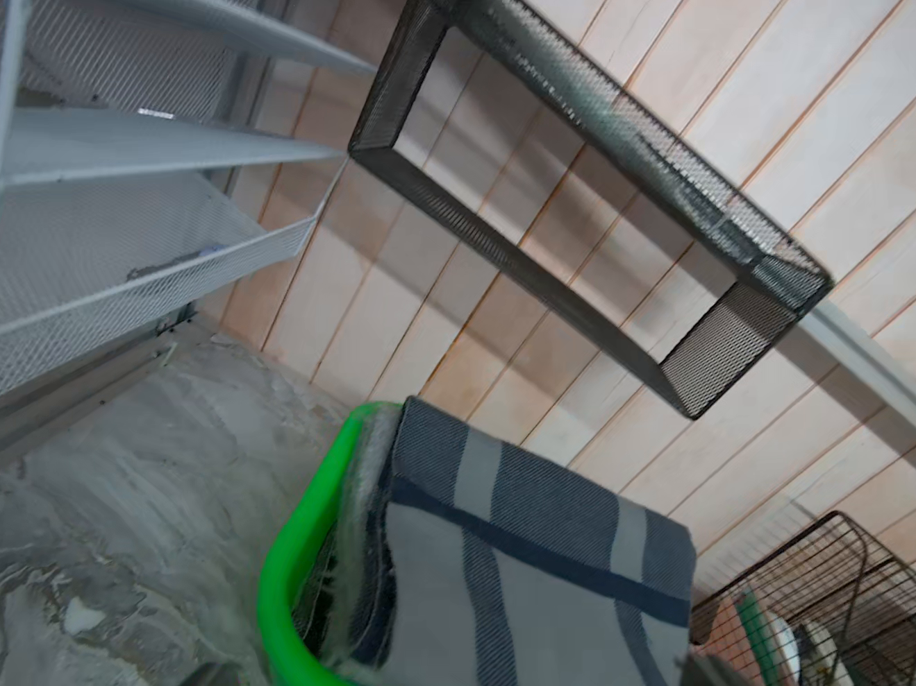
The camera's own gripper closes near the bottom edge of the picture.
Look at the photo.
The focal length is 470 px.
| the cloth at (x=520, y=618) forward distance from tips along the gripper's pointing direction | 142mm |
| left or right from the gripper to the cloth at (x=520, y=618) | right |
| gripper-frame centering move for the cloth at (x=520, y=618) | right by 37mm and down by 153mm |
